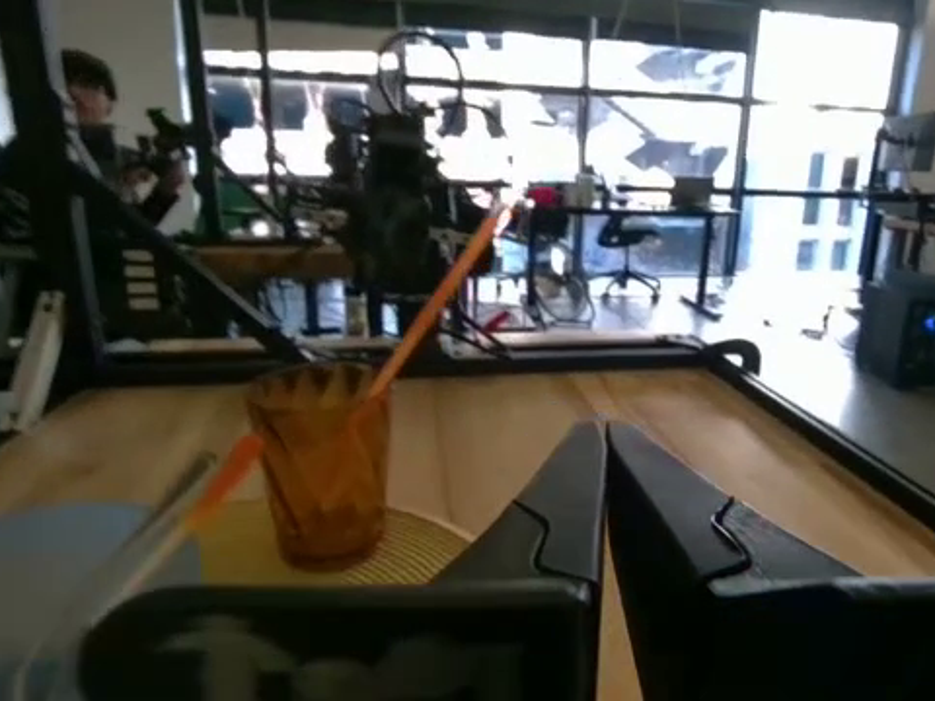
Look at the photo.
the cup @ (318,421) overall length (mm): 129
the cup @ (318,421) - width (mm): 68
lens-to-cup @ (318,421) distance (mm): 350
